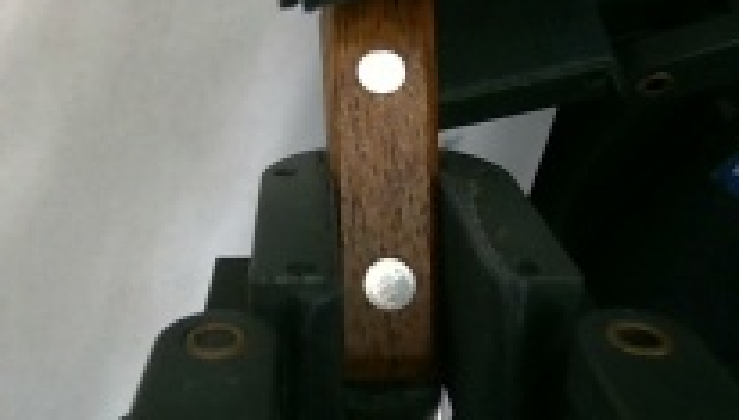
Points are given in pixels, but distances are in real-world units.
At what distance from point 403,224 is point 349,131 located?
1.2 centimetres

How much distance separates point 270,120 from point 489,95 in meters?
0.06

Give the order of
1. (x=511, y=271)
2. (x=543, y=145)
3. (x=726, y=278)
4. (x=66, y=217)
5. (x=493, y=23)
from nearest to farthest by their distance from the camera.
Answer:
1. (x=511, y=271)
2. (x=493, y=23)
3. (x=66, y=217)
4. (x=543, y=145)
5. (x=726, y=278)

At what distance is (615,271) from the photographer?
22.5 centimetres

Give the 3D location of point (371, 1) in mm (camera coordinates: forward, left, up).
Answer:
(87, 0, 23)

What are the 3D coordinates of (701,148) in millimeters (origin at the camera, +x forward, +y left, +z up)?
(243, -100, 19)

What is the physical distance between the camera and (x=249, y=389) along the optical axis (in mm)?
61

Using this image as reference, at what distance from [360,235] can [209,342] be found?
0.081 feet

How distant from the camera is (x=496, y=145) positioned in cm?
18.0

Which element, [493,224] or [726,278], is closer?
[493,224]

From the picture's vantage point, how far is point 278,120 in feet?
0.54

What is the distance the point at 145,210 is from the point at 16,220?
0.02 m

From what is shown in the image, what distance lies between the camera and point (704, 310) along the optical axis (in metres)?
0.22

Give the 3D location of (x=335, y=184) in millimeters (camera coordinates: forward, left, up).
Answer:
(89, 4, 3)

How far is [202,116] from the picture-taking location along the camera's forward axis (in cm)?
15.8

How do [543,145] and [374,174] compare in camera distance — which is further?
[543,145]

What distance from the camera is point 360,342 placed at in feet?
0.29

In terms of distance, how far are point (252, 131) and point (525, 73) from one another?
0.07 meters

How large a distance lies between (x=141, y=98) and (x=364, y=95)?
0.270ft

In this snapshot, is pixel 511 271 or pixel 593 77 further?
pixel 593 77

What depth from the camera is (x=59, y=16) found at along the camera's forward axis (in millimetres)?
151

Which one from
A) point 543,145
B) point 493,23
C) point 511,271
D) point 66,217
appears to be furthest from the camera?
point 543,145

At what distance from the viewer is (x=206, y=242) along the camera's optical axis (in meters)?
0.16
